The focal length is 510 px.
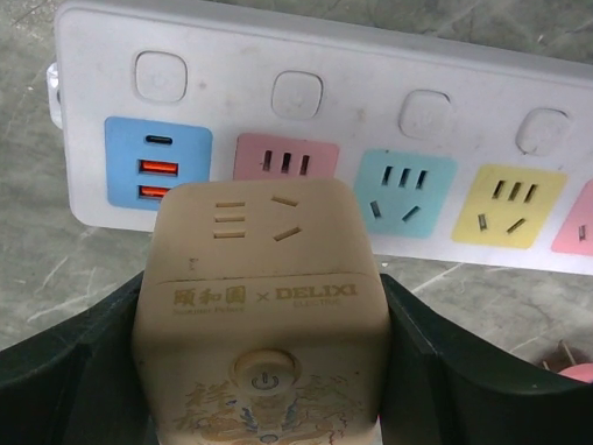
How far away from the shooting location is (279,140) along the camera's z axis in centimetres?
16.5

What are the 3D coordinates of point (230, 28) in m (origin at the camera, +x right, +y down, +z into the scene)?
(-0.019, -0.056, 0.145)

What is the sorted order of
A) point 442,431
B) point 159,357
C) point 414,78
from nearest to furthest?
point 442,431 → point 159,357 → point 414,78

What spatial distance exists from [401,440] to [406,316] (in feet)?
0.079

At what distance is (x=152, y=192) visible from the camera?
17.5cm

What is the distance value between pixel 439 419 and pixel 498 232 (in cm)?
13.5

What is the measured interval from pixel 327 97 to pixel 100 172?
79 millimetres

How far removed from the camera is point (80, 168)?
0.545 feet

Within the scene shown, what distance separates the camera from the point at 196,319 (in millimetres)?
104

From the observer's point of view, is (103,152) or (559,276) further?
(559,276)

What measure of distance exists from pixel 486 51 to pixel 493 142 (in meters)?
0.030

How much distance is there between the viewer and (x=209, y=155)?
167 mm

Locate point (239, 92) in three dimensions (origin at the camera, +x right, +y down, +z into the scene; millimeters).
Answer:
(-18, -40, 155)

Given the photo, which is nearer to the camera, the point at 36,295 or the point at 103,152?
the point at 103,152

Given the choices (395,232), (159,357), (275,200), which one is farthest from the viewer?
(395,232)

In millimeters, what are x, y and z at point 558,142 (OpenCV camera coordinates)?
(89, -27, 172)

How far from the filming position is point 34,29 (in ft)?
0.554

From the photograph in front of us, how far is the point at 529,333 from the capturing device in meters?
0.274

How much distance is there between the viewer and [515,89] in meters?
0.160

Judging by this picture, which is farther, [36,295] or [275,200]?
[36,295]

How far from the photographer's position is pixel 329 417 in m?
0.121

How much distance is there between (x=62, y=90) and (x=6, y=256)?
4.24 inches
